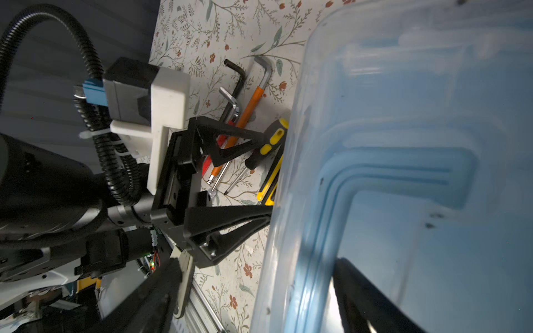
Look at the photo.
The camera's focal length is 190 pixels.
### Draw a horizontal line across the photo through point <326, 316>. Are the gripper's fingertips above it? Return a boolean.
True

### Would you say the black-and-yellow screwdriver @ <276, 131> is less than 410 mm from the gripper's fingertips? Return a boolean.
True

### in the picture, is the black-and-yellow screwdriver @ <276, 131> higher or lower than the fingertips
Higher

